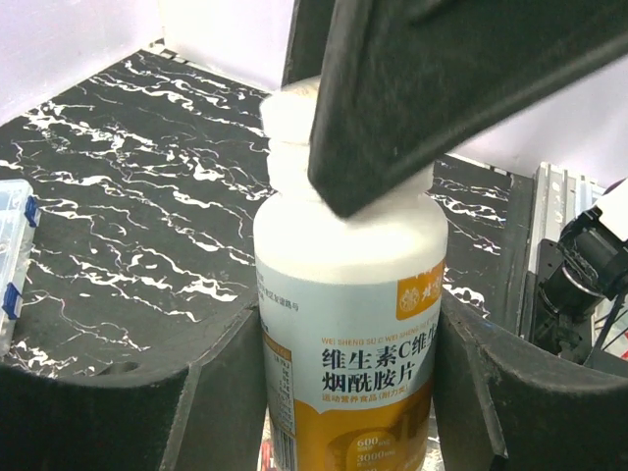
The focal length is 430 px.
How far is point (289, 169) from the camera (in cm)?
8.9
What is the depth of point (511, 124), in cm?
69.7
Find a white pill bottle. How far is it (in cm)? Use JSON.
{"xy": [347, 272], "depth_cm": 9.1}
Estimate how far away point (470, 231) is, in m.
0.596
